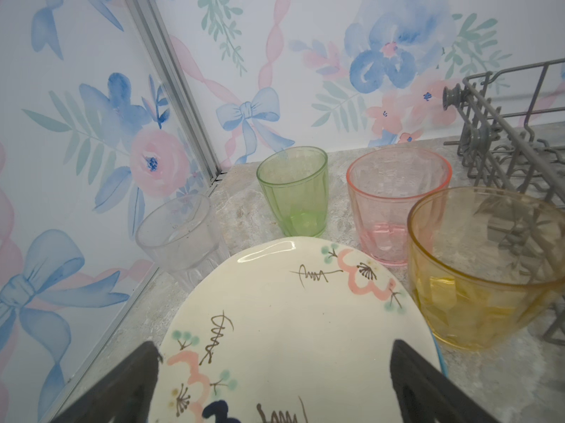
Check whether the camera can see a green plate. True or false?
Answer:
False.
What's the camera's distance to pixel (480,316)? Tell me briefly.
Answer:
It's 14.1cm away.
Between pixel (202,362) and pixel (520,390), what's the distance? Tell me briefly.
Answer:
Estimated: 21.9cm.
